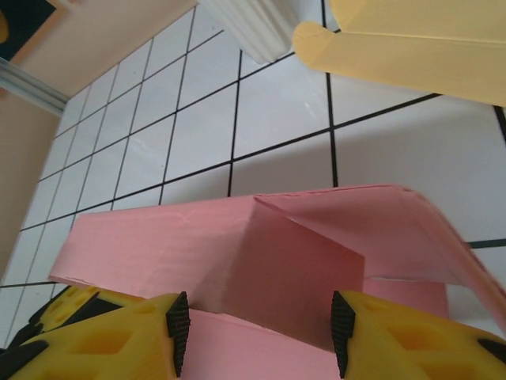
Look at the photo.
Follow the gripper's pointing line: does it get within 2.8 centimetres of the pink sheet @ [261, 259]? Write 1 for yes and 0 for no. 1
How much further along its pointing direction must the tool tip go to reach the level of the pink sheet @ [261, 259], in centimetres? roughly 0.9 centimetres
